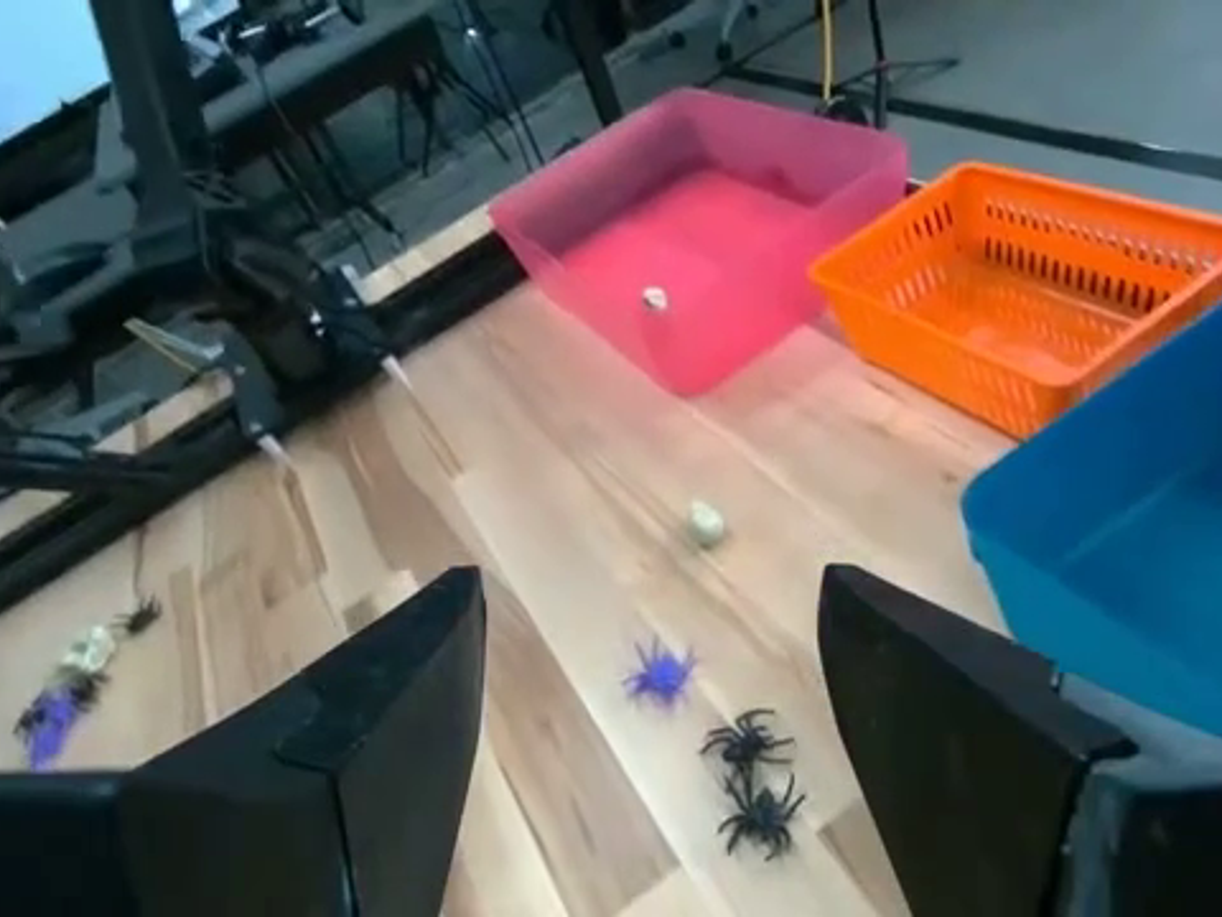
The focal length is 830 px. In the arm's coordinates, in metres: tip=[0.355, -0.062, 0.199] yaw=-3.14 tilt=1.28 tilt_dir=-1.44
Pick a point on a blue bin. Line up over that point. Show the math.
Blue bin: pixel (1177, 520)
Going straight down, the gripper lands: below the picture
Gap right in the picture ≈ 0.145 m
Gap up in the picture ≈ 0.152 m
Picture right, in the arm's axes = (cos(yaw), sin(yaw)) = (cos(-3.14), sin(-3.14)) = (-1.000, -0.002)
Picture up, in the arm's axes = (-sin(yaw), cos(yaw)) = (0.002, -1.000)
Move = gap right × picture right + gap up × picture up = 0.145 × (-1.000, -0.002) + 0.152 × (0.002, -1.000) = (-0.145, -0.152) m
New position = tip + move = (0.355, -0.062) + (-0.145, -0.152) = (0.210, -0.214) m
Distance to move = √((-0.145)² + (-0.152)²) = 0.210 m
Lined up to begin with (within 0.02 m)? 0.210 ≥ 0.02, so no
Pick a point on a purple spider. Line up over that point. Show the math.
Purple spider: pixel (658, 683)
Going straight down, the gripper lands: below the picture
Gap right in the picture ≈ -0.063 m
Gap up in the picture ≈ 0.137 m
Picture right, in the arm's axes = (cos(yaw), sin(yaw)) = (cos(-3.14), sin(-3.14)) = (-1.000, -0.002)
Picture up, in the arm's axes = (-sin(yaw), cos(yaw)) = (0.002, -1.000)
Move = gap right × picture right + gap up × picture up = -0.063 × (-1.000, -0.002) + 0.137 × (0.002, -1.000) = (0.063, -0.137) m
New position = tip + move = (0.355, -0.062) + (0.063, -0.137) = (0.418, -0.199) m
Distance to move = √(0.063² + (-0.137)²) = 0.151 m
Lined up to begin with (within 0.02 m)? 0.151 ≥ 0.02, so no
